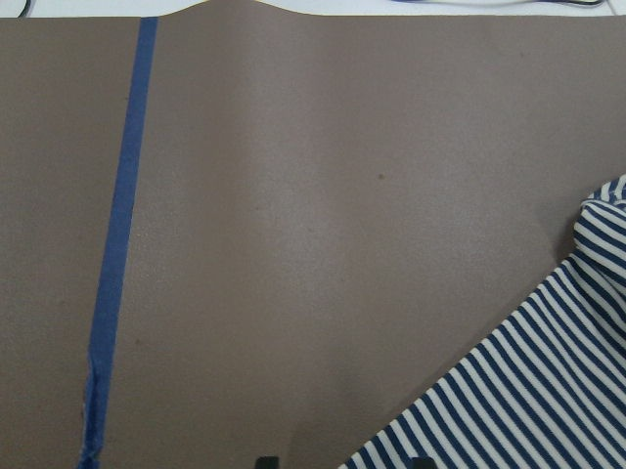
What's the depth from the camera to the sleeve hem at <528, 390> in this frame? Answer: ~17.9 centimetres.
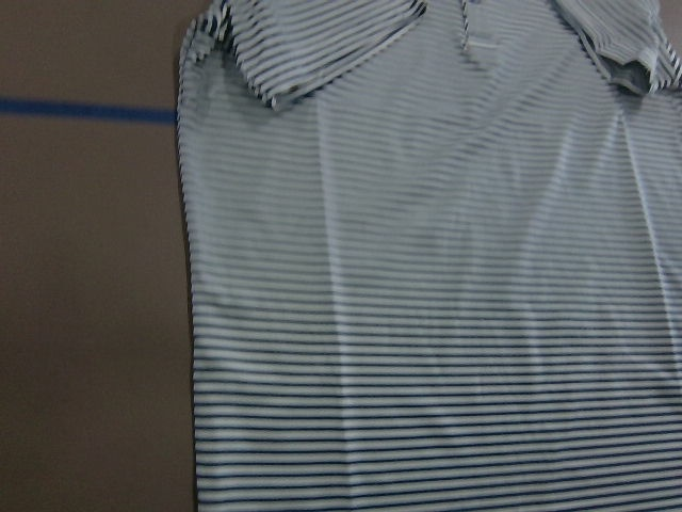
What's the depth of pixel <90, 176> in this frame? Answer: ~27.3 centimetres.
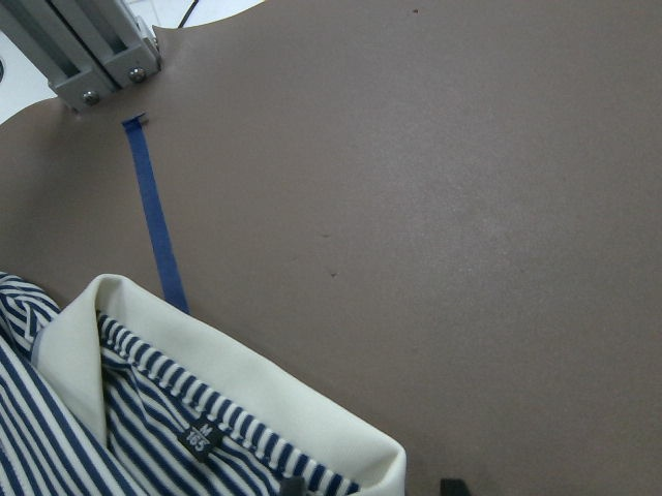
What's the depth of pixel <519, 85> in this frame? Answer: ~24.6 centimetres.
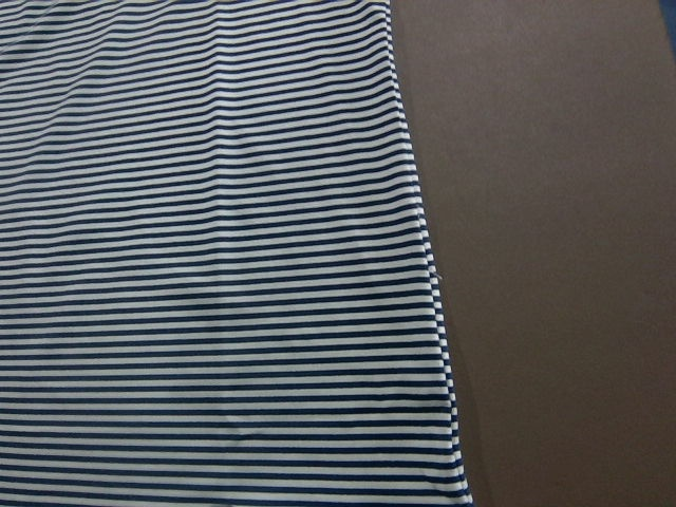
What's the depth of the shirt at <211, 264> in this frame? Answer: ~27.6 centimetres.
